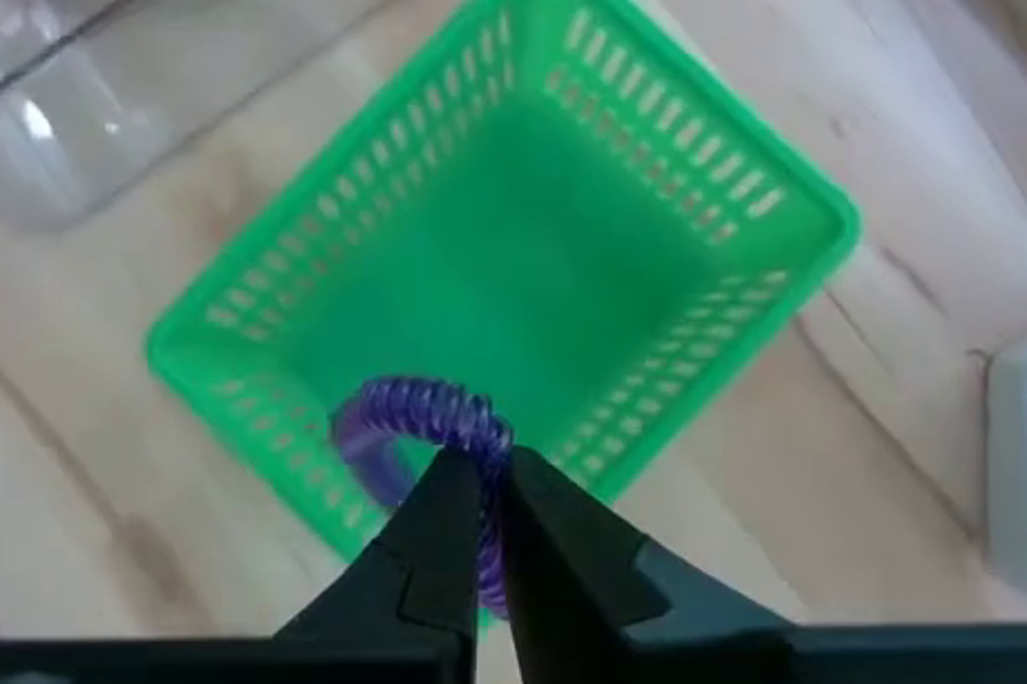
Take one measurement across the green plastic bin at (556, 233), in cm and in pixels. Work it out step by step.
Physical span ≈ 15.2 cm
Opposite edges: (291, 503), (711, 76)
Span in the image = sqrt((711 - 291)^2 + (503 - 76)^2) = 599 px
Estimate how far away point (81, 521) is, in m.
0.243
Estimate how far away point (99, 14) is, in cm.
25.2
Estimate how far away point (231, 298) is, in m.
0.199
